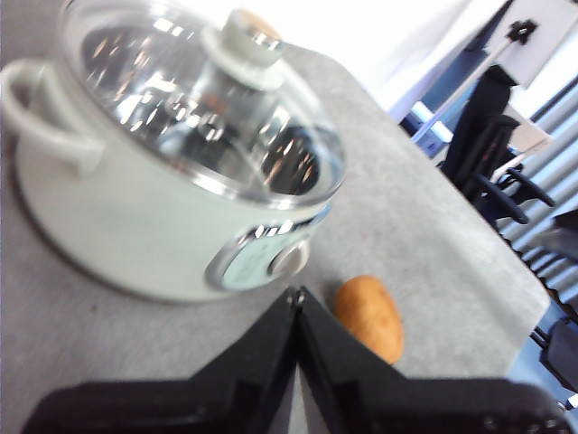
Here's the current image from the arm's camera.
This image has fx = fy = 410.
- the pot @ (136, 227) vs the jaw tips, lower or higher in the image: higher
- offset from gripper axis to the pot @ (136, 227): left: 0.105 m and down: 0.029 m
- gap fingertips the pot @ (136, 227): 0.180 m
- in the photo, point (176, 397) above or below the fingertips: below
